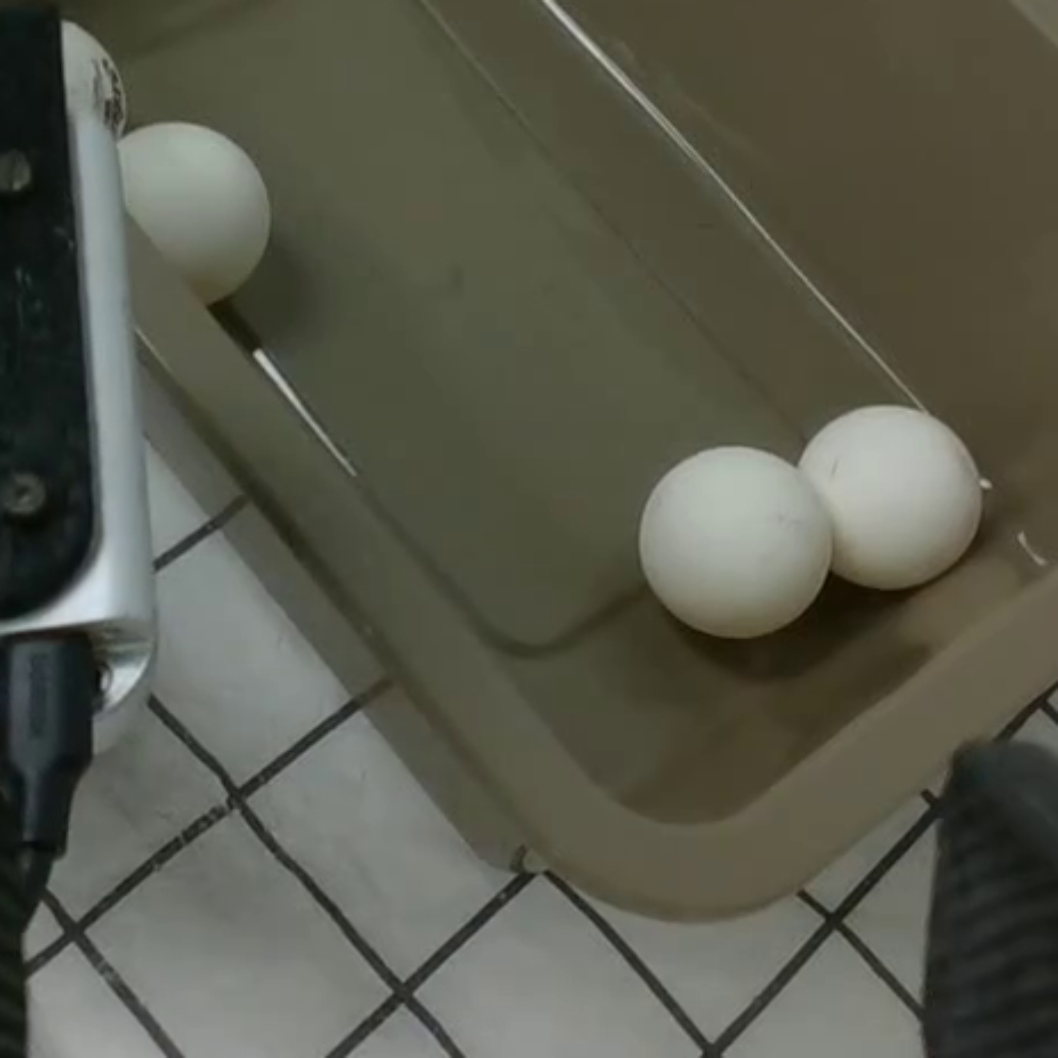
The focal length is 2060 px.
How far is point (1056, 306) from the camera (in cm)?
46.3
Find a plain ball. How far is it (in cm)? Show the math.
Position in the image: (739, 543)
Edges: (639, 542), (828, 542)
Span in pixels = 828 - 639 = 189 px
True span ≈ 3.8 cm
Distance from the camera = focal length × true span / span in pixels = 2060 × 3.8 / 189 = 41.4 cm
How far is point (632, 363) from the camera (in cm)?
47.8
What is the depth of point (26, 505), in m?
0.231
